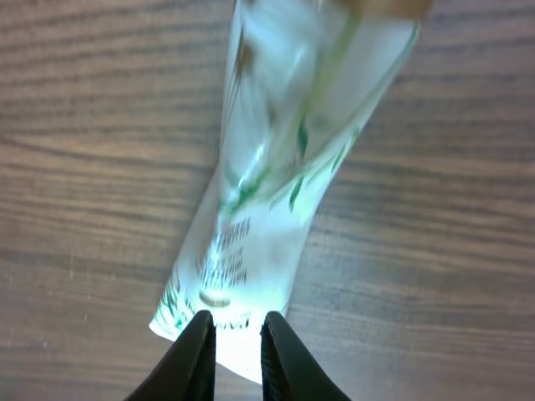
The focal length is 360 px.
hand-frame displacement to the packet at (320, 50): right 0.03 m, up 0.07 m and forward 0.05 m
